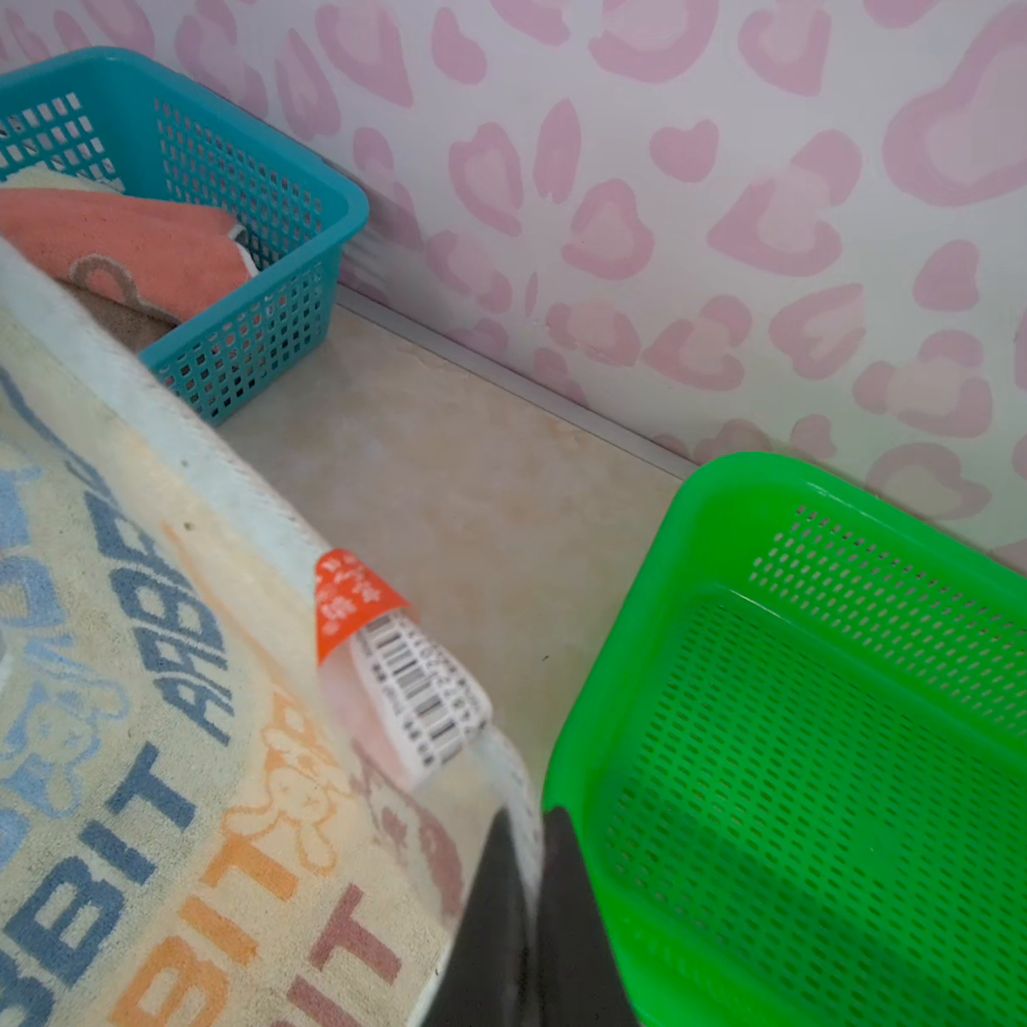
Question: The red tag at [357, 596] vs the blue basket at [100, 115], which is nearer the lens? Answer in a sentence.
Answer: The red tag at [357, 596] and the blue basket at [100, 115] differ in depth, and the closer of them is the red tag.

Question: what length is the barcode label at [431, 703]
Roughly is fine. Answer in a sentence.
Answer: The actual length of the barcode label at [431, 703] is close to 24 mm.

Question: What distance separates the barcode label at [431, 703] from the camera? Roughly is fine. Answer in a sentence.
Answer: The scene depth at the barcode label at [431, 703] is 88 mm.

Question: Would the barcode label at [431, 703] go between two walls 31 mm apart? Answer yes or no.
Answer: Yes

